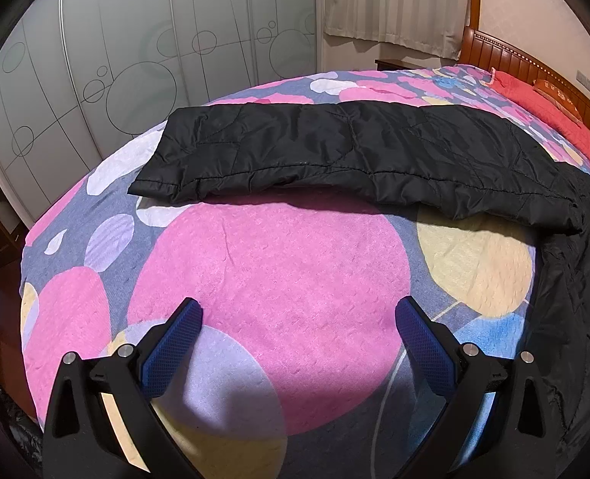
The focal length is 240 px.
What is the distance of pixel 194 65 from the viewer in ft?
3.76

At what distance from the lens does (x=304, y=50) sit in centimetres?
166.1

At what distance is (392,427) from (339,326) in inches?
1.95

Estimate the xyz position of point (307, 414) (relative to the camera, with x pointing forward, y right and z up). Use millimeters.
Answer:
(69, 4, -65)

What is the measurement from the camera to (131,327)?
89mm

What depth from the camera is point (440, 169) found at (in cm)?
12.9

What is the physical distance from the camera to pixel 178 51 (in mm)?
1002

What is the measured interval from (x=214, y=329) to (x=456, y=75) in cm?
124.8

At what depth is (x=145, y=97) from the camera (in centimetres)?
104.9

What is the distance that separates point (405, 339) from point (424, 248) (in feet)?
0.17

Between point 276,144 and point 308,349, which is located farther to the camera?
point 276,144

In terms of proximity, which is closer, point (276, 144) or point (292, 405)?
point (292, 405)

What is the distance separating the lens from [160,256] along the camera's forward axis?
0.12 metres

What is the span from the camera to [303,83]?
0.979ft

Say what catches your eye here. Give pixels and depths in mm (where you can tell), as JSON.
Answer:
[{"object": "wardrobe doors", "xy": [108, 84]}, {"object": "bedspread", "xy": [268, 279], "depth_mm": 106}]

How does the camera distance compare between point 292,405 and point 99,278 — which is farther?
point 99,278

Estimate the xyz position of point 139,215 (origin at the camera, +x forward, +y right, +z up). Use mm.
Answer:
(136, -107, 16)

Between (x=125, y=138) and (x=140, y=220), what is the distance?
59.21 inches
